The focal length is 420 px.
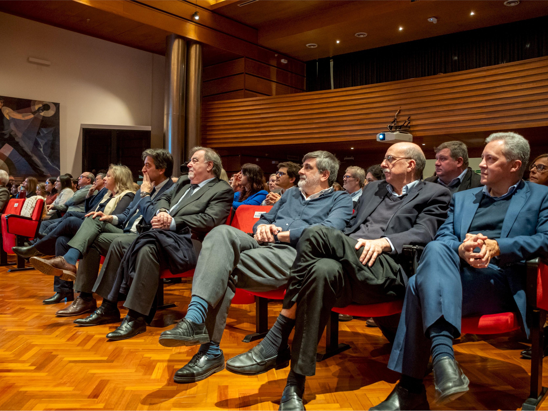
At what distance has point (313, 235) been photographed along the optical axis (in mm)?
1700

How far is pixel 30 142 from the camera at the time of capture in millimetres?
7762

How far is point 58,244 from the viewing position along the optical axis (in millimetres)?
3186

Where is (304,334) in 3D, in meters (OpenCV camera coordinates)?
(0.11, 0.47, 1.55)

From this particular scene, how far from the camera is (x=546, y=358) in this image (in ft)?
7.23

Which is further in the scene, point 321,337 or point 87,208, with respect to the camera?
point 87,208

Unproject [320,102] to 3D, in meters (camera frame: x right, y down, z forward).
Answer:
(0.91, -1.99, 8.13)

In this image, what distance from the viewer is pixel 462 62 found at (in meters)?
8.81

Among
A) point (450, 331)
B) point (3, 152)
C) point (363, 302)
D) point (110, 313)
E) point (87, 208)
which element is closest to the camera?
point (450, 331)

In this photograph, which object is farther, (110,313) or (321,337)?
(110,313)

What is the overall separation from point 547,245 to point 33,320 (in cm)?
301

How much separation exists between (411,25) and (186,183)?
6893mm

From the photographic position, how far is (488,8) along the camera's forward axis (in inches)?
289

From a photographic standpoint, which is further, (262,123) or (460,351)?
(262,123)

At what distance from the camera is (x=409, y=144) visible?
222cm

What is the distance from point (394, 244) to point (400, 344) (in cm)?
47

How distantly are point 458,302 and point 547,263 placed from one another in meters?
0.48

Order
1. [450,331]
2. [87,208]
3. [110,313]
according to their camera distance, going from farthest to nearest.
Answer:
[87,208], [110,313], [450,331]

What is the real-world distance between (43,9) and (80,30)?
0.84 m

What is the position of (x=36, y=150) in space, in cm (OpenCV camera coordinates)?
(-436, -101, 781)

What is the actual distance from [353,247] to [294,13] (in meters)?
7.88

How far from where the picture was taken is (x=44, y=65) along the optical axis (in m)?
7.88

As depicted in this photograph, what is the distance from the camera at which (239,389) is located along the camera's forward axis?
5.89 feet
